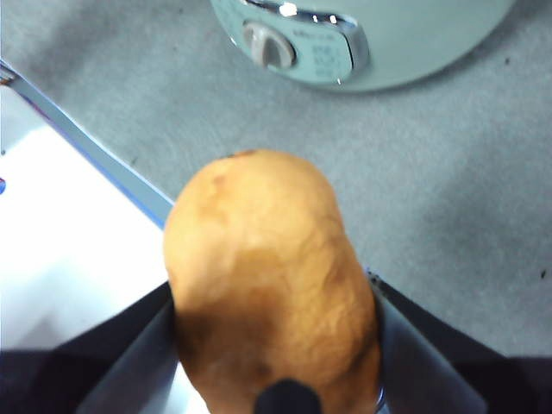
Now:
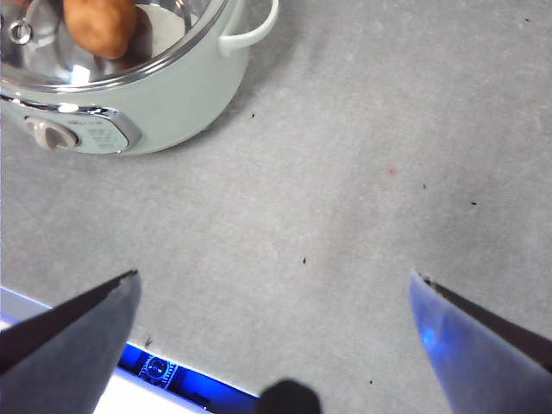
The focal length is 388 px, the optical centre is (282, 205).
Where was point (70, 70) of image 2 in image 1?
out of view
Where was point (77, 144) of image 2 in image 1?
[292, 65]
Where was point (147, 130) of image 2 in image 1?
[377, 58]
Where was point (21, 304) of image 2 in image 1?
hidden
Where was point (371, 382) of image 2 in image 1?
on the gripper
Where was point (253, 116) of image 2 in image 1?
[507, 62]
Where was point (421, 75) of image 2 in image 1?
out of view
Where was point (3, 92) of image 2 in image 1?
out of view
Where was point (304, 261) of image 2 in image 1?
[541, 276]
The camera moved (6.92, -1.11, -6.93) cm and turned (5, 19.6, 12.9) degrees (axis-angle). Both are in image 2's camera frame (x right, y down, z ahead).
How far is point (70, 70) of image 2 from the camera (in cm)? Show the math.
Match in image 1: out of view, so can't triangulate
Depth by eye ~ 35.0 cm
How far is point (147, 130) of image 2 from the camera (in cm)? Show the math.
Match in image 1: (377, 58)
Lens distortion: small
Corrected for the turn = (377, 58) rotated by (-5, -19.6, -12.9) degrees = (213, 95)
Disparity in x = 213 - 147 = 66 px
Pixels from centre = 213 - 282 = -69 px
Depth = (focal length * move right - pixels from centre * move ahead) / disparity = (388 * 6.92 - (-69) * (-6.93)) / 66 = (2684.96 - 478.17) / 66 = 2206.79 / 66 = 33.4 cm
